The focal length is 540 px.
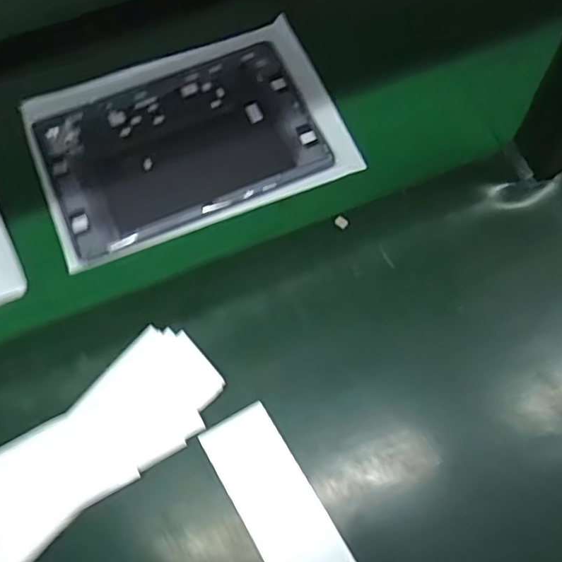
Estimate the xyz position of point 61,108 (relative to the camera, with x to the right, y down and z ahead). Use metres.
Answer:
(-0.220, -0.171, 0.590)

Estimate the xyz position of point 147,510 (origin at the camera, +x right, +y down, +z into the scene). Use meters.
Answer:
(-0.103, 0.178, 0.409)

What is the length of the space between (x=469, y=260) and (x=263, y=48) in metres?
0.313

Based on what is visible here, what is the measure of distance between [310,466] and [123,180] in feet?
1.064

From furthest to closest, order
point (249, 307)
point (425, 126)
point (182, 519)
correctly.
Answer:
point (425, 126), point (249, 307), point (182, 519)

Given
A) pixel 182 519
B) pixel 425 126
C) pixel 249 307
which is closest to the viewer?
pixel 182 519

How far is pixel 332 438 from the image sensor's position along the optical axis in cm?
42.3

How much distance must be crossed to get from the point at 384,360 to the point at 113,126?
35.9cm

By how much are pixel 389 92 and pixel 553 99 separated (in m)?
0.200

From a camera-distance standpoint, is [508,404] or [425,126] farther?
[425,126]

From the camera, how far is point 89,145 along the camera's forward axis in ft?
1.858

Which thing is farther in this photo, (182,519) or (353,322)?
(353,322)

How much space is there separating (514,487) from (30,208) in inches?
19.50

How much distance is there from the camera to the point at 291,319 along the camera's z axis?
1.519ft

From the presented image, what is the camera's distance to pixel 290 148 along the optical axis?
1.815 ft

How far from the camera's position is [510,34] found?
1.829 feet

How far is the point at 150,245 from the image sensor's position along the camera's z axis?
514mm

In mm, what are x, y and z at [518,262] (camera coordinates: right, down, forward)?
(210, -15, 473)

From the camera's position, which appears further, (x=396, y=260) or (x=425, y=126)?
(x=425, y=126)

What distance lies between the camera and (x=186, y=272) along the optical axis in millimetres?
476

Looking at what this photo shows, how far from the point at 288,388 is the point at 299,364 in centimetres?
2.2

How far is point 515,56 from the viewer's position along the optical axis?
550mm

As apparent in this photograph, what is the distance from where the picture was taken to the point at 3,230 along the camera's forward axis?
0.524 meters
